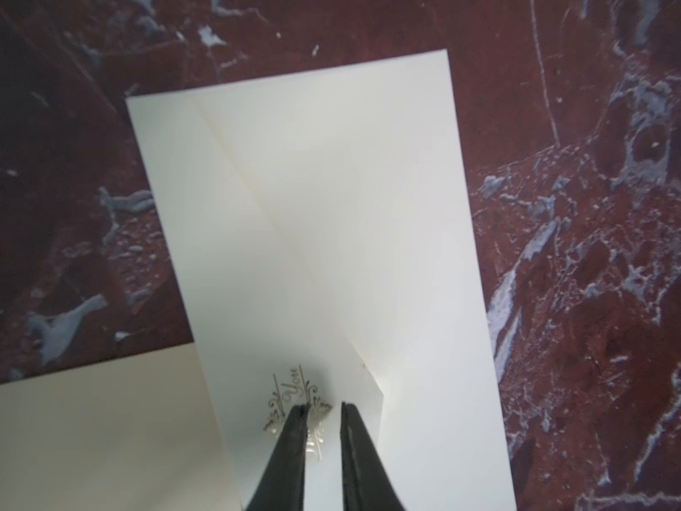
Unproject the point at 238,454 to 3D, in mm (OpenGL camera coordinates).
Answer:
(-38, -68, -102)

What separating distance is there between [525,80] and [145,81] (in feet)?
0.46

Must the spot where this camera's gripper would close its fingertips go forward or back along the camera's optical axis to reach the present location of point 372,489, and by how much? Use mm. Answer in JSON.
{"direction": "back", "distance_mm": 33}

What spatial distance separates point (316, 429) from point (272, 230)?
7.3cm

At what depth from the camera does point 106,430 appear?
91 mm

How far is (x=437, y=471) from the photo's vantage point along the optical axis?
124 mm

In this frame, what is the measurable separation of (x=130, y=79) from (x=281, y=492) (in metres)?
0.12

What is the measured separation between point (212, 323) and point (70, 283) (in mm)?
45

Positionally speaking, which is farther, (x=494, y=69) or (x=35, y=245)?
(x=494, y=69)

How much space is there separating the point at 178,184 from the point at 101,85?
0.04 m

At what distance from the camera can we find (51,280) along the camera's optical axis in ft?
0.28

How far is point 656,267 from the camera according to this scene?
145 millimetres

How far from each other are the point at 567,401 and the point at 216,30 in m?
0.20

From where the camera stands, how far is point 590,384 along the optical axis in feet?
0.46

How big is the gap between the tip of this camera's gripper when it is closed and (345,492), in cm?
2.0

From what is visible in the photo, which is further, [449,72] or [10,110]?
[449,72]

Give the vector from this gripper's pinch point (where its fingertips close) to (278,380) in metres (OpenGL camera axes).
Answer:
(-0.017, 0.007, -0.009)

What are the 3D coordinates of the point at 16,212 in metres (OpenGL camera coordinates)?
(-0.099, 0.012, -0.081)

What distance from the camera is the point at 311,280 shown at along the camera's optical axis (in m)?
0.10

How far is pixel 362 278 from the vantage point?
0.11m

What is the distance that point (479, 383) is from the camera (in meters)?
0.13

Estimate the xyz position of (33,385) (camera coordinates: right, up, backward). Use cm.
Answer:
(-9.8, -3.9, -8.5)

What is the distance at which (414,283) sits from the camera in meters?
0.11

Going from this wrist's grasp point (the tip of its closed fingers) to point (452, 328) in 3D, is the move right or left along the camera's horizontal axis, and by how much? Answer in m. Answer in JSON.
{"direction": "right", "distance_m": 0.051}

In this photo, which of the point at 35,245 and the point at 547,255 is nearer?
the point at 35,245
